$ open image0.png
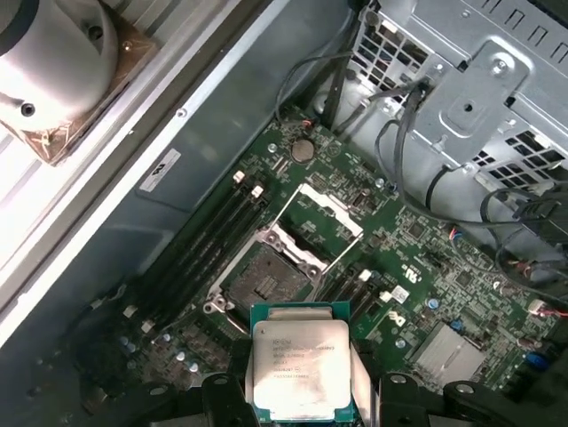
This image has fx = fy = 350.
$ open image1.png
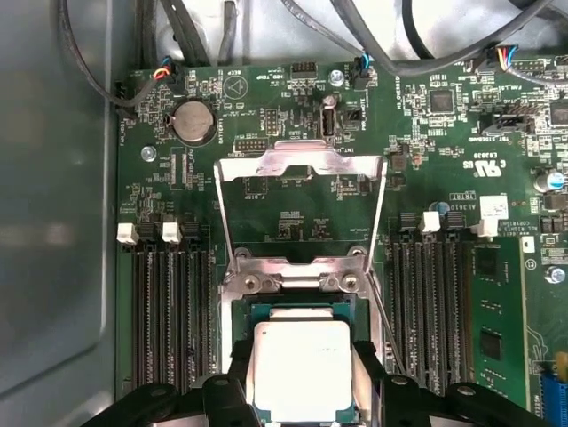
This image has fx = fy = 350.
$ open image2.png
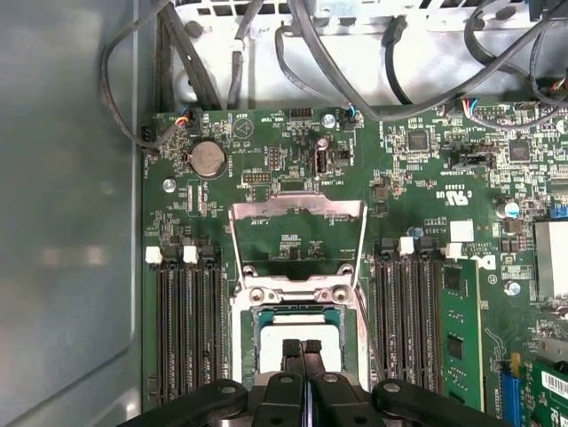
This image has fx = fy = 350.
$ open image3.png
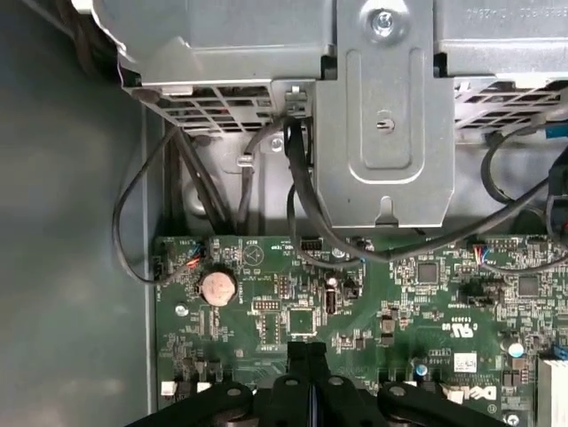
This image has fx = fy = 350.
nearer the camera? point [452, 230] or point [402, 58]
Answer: point [402, 58]
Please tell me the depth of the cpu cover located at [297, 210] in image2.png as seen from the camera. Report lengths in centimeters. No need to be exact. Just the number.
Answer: 20
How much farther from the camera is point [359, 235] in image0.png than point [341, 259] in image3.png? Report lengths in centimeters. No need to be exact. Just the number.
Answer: 10
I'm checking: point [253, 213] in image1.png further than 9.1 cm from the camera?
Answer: yes
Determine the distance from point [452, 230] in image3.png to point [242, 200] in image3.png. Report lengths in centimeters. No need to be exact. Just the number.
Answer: 13
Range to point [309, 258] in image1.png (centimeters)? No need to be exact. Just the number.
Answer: 17
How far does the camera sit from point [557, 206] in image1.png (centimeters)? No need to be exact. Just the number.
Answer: 16
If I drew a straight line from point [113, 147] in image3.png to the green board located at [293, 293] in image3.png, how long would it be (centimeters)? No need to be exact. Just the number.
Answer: 13
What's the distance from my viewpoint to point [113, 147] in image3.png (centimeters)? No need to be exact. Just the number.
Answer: 17
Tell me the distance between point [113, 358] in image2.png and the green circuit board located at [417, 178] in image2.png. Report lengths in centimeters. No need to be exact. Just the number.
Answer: 19
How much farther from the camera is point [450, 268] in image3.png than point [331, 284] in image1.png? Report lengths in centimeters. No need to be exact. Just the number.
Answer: 4
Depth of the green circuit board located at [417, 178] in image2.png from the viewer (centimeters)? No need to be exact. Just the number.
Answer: 20
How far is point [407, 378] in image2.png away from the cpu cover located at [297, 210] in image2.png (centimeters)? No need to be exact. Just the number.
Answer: 11
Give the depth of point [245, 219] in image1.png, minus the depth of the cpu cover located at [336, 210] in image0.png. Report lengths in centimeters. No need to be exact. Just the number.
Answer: -14
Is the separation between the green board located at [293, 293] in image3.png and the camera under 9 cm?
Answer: no
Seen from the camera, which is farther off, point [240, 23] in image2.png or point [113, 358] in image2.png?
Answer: point [240, 23] in image2.png
